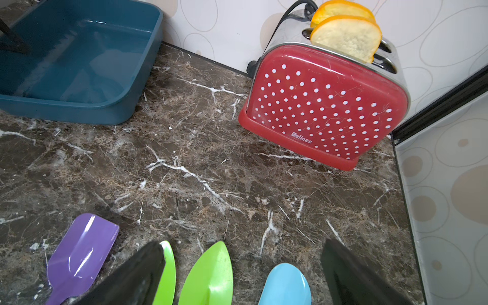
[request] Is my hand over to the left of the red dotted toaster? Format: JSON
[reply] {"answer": true}
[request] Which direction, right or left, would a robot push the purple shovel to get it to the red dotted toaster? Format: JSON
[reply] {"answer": "right"}
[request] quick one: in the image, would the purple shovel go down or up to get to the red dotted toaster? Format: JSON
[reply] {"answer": "up"}
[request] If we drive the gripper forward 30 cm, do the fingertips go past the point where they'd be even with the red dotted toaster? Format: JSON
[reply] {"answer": true}
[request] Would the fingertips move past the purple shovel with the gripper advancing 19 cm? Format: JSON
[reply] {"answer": true}
